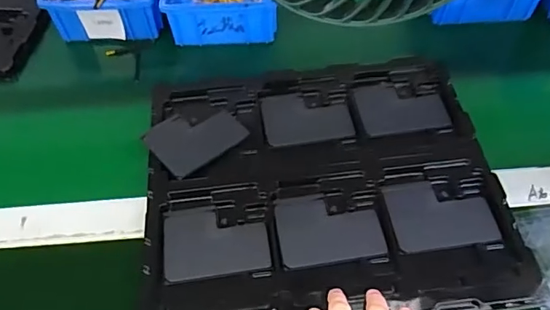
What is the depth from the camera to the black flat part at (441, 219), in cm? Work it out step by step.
Edge pixels: (391, 222), (490, 208)
Physical span parallel to the image plane ≈ 9.0 cm
Apparent span = √((490 - 391)² + (222 - 208)²) = 100 px
Focal length ≈ 480 px
Depth = focal length × physical span / apparent span = 480 × 9.0 / 100 = 43.2 cm
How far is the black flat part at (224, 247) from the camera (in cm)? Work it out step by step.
Edge pixels: (163, 249), (267, 233)
Physical span parallel to the image plane ≈ 9.2 cm
Apparent span = √((267 - 163)² + (249 - 233)²) = 105 px
Depth = focal length × physical span / apparent span = 480 × 9.2 / 105 = 42.1 cm
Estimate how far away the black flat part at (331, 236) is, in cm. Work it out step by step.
Edge pixels: (277, 236), (379, 221)
Physical span parallel to the image plane ≈ 9.1 cm
Apparent span = √((379 - 277)² + (236 - 221)²) = 103 px
Depth = focal length × physical span / apparent span = 480 × 9.1 / 103 = 42.4 cm
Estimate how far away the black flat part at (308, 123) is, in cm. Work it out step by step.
Edge pixels: (263, 123), (349, 112)
Physical span parallel to the image plane ≈ 9.1 cm
Apparent span = √((349 - 263)² + (123 - 112)²) = 87 px
Depth = focal length × physical span / apparent span = 480 × 9.1 / 87 = 50.2 cm
